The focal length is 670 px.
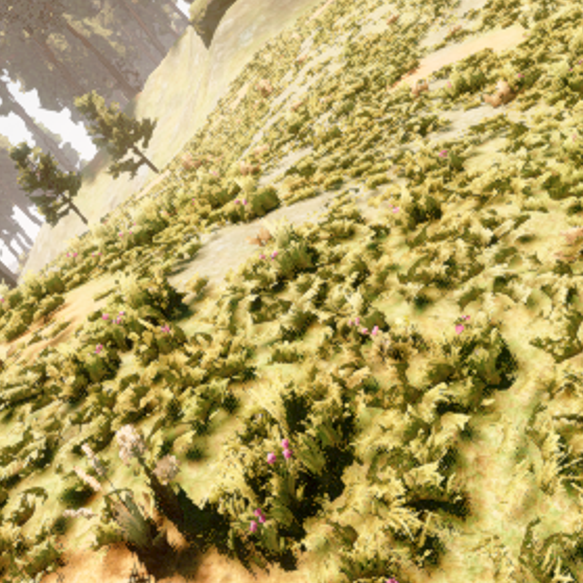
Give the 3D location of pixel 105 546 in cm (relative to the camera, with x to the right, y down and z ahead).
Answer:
(-117, 154, 456)

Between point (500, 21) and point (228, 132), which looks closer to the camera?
point (500, 21)

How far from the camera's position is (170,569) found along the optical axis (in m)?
4.31

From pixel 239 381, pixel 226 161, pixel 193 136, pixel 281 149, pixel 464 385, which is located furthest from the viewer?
pixel 193 136

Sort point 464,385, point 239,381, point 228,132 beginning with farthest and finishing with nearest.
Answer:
point 228,132
point 239,381
point 464,385

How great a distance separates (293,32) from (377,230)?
29.7 m

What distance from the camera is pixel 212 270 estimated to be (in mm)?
6937

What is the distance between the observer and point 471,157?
7625 millimetres

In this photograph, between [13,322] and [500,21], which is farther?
[500,21]

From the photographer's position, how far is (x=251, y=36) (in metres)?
39.7

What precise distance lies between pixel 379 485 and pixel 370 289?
1.95 meters

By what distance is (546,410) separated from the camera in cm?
441

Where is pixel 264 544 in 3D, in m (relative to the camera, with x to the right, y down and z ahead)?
(-0.16, 1.38, 4.17)

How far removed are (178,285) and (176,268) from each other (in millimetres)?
499

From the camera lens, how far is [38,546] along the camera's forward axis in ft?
15.1

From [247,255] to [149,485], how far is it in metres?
3.09

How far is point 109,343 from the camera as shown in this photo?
6165 millimetres

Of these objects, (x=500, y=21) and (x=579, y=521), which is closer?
(x=579, y=521)

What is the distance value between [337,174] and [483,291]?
11.5ft

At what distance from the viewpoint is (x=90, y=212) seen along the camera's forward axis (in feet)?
215

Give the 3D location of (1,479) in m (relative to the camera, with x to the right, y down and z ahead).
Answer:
(-2.13, 1.31, 5.20)

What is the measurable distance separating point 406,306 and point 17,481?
3228mm

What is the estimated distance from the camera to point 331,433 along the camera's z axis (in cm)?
443
